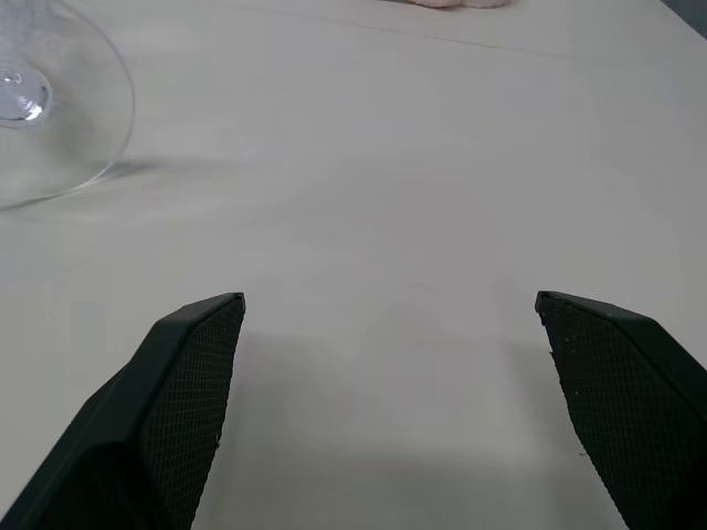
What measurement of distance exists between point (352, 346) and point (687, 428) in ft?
0.260

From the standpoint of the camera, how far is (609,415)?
0.075 metres

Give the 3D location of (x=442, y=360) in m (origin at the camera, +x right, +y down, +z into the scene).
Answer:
(0.027, 0.027, 0.125)

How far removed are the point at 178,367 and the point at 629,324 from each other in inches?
2.95

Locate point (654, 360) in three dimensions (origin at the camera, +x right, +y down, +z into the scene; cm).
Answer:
(4.7, 1.4, 6.6)

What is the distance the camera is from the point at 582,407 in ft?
0.275

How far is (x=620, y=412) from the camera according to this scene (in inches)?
2.84

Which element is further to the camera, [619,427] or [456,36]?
[456,36]

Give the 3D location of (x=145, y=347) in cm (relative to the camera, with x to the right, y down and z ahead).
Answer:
(-3.6, 1.4, 7.6)

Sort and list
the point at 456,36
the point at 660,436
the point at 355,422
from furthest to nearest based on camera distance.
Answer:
the point at 456,36
the point at 355,422
the point at 660,436

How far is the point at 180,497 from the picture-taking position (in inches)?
2.58

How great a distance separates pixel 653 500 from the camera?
6.5 centimetres

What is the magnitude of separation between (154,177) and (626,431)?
16.6cm

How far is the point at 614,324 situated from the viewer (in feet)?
0.246

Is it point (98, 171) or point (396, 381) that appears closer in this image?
point (396, 381)

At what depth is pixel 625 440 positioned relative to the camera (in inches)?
2.79

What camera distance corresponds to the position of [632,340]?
71 mm

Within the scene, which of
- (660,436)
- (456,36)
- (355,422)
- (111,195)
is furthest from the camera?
(456,36)

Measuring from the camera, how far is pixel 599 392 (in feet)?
0.257

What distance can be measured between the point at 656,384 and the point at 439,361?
0.065 m

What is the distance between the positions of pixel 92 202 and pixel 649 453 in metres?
0.175

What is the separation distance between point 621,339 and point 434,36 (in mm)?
266
